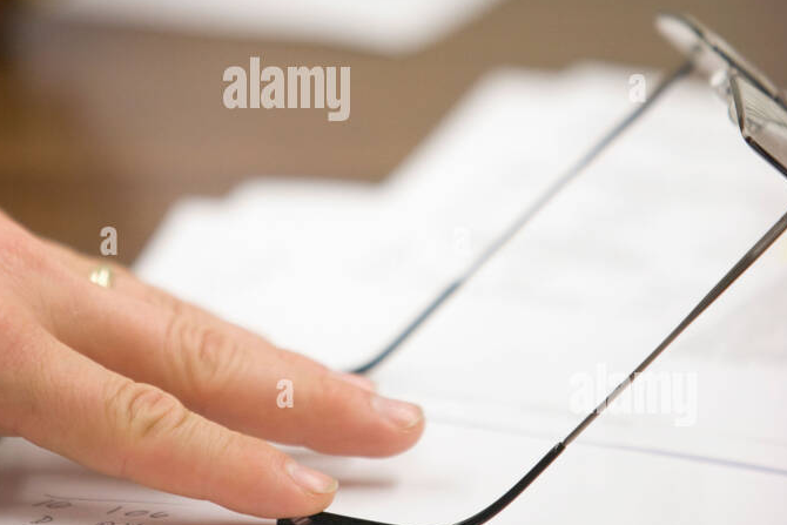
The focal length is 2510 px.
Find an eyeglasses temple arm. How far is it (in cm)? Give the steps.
Location: (523, 220)
Endpoints: (352, 374), (690, 60)
Apparent size = √((690 - 352)² + (374 - 60)²) = 461 px
Physical size ≈ 10.6 cm
Distance from the camera = focal length · physical size / apparent size = 2510 · 10.6 / 461 = 57.7 cm
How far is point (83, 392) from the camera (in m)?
0.503
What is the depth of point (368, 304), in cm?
60.3
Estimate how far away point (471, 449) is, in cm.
53.3
